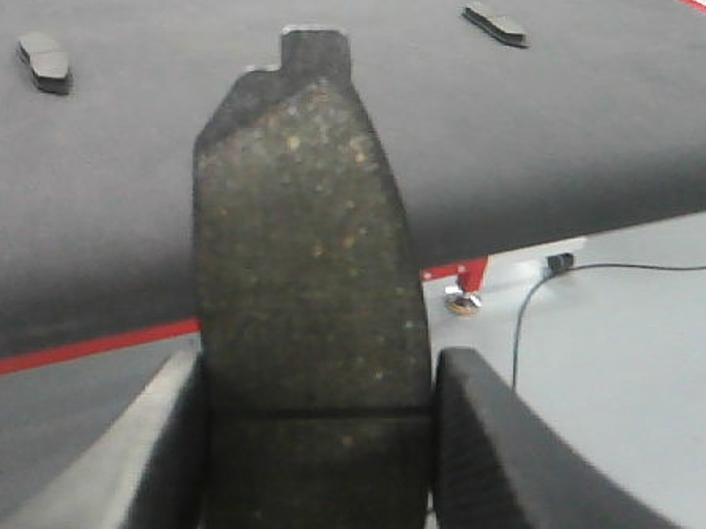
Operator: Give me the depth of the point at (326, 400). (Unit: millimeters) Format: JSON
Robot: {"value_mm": 112}
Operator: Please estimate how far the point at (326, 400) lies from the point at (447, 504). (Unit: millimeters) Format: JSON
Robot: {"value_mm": 22}
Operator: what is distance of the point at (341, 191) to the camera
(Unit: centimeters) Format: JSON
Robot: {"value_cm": 11.5}
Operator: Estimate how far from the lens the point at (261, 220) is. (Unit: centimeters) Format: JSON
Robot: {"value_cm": 11.4}
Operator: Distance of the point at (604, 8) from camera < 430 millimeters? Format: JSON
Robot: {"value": false}
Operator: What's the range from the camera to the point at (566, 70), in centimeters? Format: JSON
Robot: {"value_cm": 83.8}
